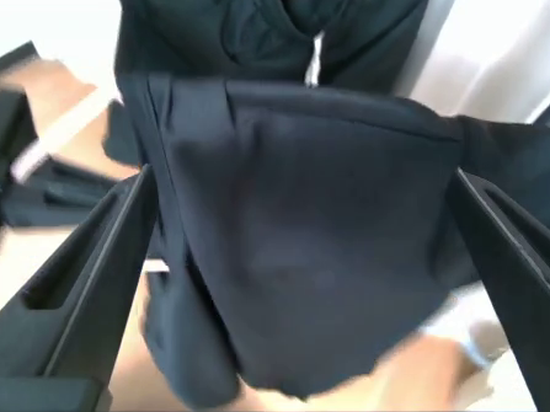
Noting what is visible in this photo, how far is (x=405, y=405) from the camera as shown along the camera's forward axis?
44.35 inches

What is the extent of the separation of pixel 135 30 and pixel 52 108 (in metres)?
1.047

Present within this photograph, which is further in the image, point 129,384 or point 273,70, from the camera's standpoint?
point 129,384

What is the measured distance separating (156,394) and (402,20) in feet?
3.511

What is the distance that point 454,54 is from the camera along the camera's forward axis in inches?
25.09

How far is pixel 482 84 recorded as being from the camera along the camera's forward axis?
66.4cm

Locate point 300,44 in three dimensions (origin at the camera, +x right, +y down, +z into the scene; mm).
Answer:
(37, -224, 549)

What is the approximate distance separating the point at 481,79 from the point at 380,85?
164 mm

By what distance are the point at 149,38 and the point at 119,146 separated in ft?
1.016

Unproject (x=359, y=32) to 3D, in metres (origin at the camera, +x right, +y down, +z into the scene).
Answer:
(0.126, -0.256, 0.582)

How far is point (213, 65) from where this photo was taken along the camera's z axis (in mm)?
602

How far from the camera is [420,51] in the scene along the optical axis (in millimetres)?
656

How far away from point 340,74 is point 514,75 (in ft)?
0.913

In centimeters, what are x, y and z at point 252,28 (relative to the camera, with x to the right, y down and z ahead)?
(-3.0, -24.5, 54.4)

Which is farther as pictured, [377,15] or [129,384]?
[129,384]

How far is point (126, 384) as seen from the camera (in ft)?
3.569

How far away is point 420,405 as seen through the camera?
1.131 meters

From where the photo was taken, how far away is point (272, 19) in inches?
20.49

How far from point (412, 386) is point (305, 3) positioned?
1.095 metres

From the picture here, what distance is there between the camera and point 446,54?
0.641 m
